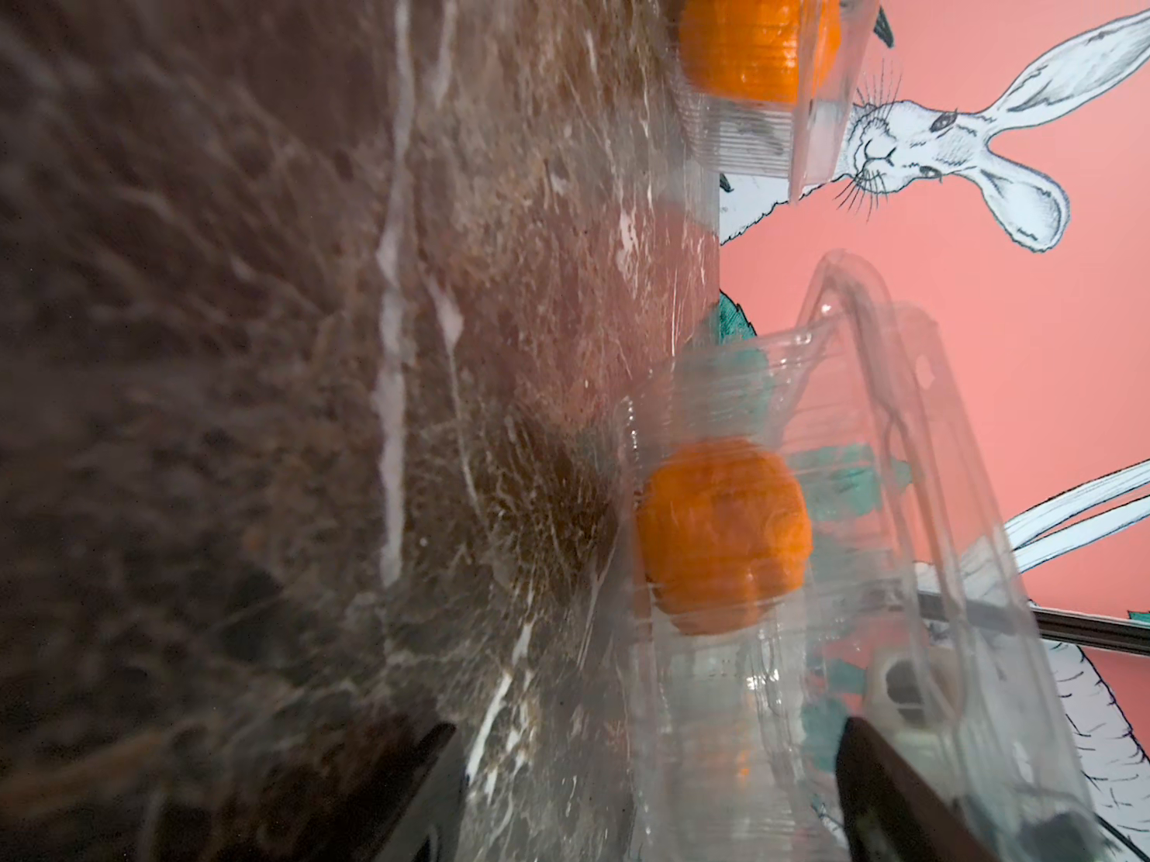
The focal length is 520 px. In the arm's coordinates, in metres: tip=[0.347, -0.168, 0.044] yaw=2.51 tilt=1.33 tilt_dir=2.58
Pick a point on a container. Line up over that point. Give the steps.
Container: pixel (763, 60)
Going straight down, the gripper lands at: (645, 746)
Error right in the image ≈ 0.186 m
Error up in the image ≈ 0.137 m
Image right, in the arm's axes = (cos(yaw), sin(yaw)) = (cos(2.51), sin(2.51)) = (-0.807, 0.590)
Image up, in the arm's axes = (-sin(yaw), cos(yaw)) = (-0.590, -0.807)
Move = error right · image right + error up · image up = 0.186 · (-0.807, 0.590) + 0.137 · (-0.590, -0.807) = (-0.231, -0.001) m
Goal = tip + move = (0.347, -0.168) + (-0.231, -0.001) = (0.116, -0.169) m
Length of the move = √((-0.231)² + (-0.001)²) = 0.231 m
Lined up to begin with (within 0.02 m)? 0.231 ≥ 0.02, so no
